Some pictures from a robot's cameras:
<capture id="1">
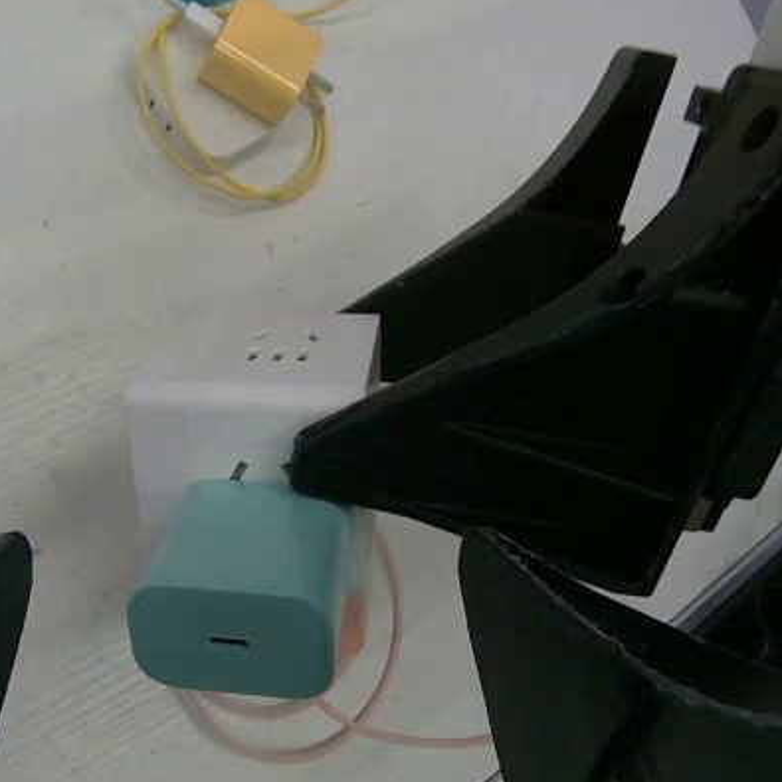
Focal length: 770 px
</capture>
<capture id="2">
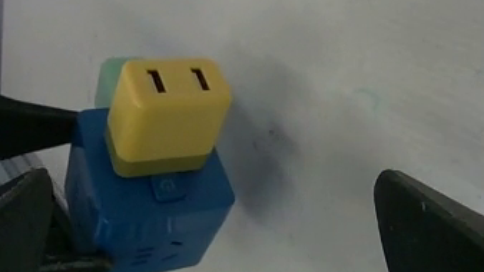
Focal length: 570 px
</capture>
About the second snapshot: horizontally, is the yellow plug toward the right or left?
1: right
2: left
2
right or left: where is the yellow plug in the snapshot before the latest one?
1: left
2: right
1
